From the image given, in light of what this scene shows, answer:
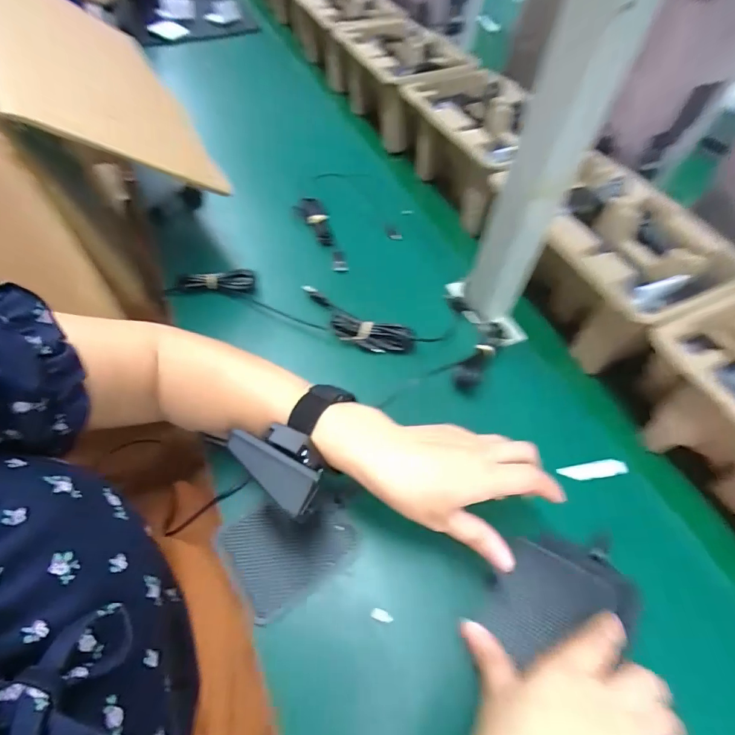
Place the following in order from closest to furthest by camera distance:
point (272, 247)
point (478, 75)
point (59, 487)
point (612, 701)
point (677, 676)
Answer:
1. point (59, 487)
2. point (612, 701)
3. point (677, 676)
4. point (478, 75)
5. point (272, 247)

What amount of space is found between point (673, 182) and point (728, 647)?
0.566 meters

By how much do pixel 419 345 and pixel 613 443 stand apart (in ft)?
0.669

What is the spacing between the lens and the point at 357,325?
43.6cm

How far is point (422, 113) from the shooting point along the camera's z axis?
1.665 ft

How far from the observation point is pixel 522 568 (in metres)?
0.340

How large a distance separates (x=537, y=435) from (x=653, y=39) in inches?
16.59

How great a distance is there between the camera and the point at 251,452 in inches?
10.36

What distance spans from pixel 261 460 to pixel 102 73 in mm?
591

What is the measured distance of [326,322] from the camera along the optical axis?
43.8 centimetres

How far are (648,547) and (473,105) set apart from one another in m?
0.546

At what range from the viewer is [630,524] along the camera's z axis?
39.7 cm

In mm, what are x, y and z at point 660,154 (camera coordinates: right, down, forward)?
(370, -271, 534)

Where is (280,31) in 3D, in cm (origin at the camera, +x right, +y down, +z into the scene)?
(-19.4, -73.9, 89.3)

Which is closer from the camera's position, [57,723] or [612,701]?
[57,723]

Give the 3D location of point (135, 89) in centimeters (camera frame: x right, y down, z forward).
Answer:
(-31.7, -37.9, 54.8)

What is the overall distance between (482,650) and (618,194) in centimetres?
43.9

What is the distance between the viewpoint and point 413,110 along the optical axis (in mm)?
527

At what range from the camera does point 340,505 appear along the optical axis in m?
0.346

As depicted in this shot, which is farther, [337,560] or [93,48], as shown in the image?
[93,48]

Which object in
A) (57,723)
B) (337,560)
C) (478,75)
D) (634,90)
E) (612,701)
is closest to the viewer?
(57,723)

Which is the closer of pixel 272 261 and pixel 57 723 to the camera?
pixel 57 723

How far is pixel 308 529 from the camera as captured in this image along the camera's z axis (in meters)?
0.337
